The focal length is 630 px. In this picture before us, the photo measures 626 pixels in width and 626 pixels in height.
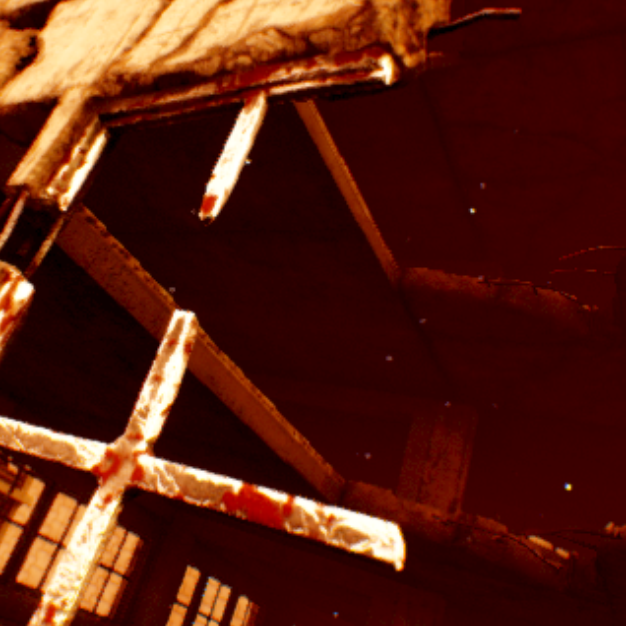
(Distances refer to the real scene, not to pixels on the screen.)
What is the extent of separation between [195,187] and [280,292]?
2508 millimetres

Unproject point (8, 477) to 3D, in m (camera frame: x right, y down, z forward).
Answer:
(-13.61, 7.27, 27.24)

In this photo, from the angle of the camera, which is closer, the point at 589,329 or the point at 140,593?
the point at 589,329

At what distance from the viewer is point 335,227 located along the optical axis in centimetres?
809

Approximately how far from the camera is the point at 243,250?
365 inches

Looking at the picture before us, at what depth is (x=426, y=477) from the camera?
11.1 metres

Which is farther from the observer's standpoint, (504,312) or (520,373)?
(520,373)

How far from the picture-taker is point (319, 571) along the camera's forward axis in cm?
1093

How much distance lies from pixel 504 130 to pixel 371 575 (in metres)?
7.16

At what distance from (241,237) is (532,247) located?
5957 millimetres

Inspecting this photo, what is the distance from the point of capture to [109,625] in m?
11.2

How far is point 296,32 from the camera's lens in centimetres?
150

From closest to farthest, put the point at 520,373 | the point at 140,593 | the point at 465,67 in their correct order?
1. the point at 465,67
2. the point at 520,373
3. the point at 140,593

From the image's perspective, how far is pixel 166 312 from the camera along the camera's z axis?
485cm

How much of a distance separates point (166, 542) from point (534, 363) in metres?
7.36

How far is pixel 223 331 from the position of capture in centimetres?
1214

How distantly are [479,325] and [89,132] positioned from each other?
26.1 feet

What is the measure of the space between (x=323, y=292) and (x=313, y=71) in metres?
8.18

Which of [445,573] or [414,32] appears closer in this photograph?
[414,32]

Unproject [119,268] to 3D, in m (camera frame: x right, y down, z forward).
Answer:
(-1.40, -0.33, 4.36)

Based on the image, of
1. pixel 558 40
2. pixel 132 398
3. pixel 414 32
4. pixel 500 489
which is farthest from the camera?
pixel 500 489

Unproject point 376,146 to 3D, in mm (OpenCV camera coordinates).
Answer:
(1047, -2912, 10917)

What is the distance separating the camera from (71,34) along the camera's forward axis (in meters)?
2.13
